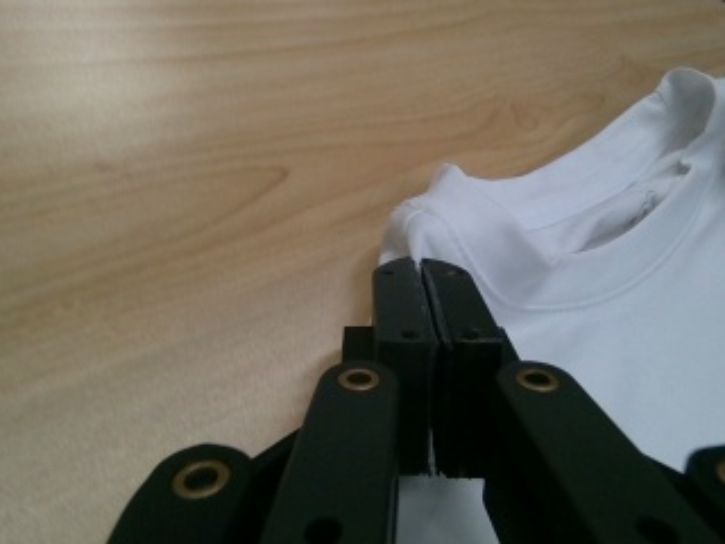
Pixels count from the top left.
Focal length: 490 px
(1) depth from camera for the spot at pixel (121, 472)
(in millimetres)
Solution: 91 mm
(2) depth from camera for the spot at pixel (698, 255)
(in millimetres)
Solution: 170 mm
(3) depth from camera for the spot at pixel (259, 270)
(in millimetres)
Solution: 121 mm
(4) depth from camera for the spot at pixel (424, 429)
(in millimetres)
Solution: 79 mm
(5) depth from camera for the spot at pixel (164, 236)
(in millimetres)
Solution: 118 mm
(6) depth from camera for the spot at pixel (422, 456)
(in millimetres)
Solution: 80 mm
